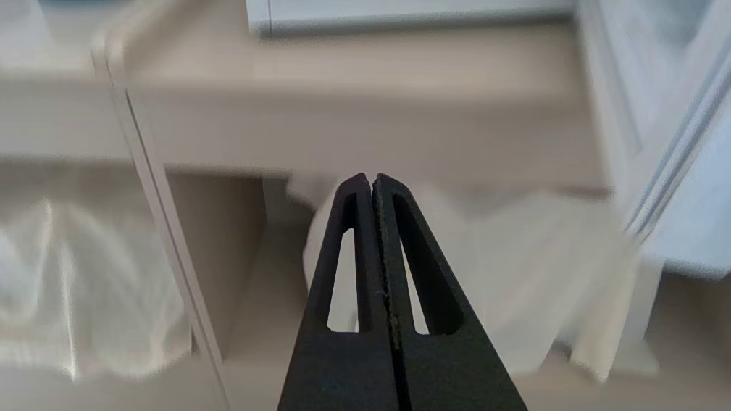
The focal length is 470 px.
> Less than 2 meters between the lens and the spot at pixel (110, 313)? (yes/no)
yes
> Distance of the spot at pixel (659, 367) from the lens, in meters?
approximately 0.780 meters
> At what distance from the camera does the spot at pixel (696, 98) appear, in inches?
approximately 7.7 inches
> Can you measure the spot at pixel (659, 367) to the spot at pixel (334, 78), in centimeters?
approximately 71.6 centimeters
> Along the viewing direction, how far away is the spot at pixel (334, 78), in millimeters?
approximately 424 millimeters
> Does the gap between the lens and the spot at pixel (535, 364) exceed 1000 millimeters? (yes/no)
no
